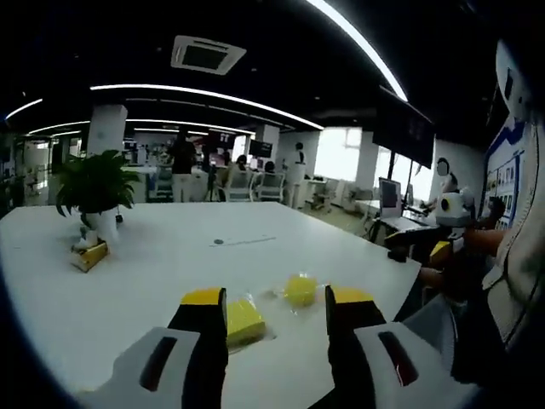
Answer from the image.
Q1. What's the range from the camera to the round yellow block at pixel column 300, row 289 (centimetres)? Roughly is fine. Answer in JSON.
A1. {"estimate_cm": 40}

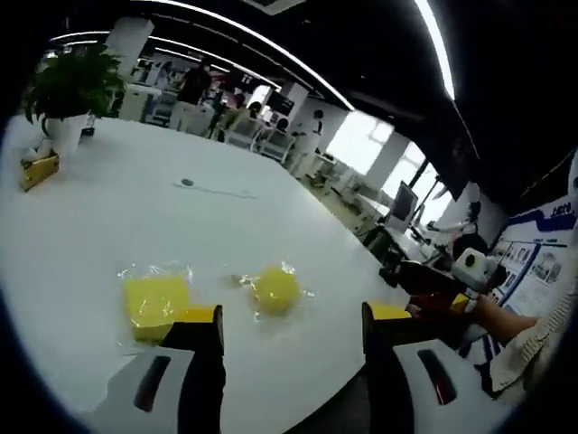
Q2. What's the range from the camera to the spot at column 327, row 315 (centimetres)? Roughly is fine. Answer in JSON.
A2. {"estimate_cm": 36}

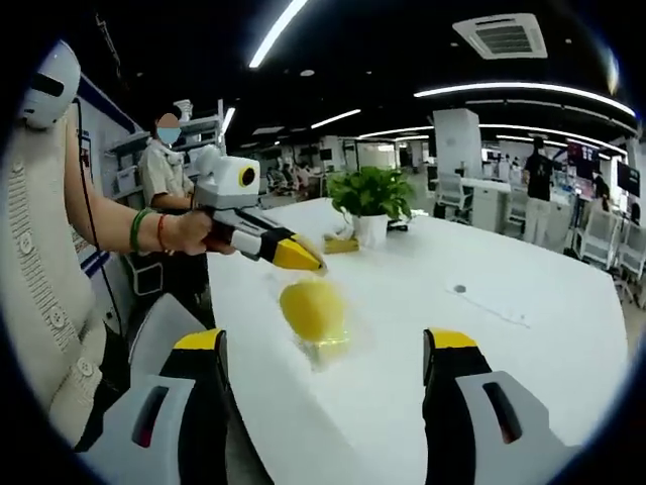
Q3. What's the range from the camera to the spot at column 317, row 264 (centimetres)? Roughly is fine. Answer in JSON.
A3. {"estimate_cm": 22}

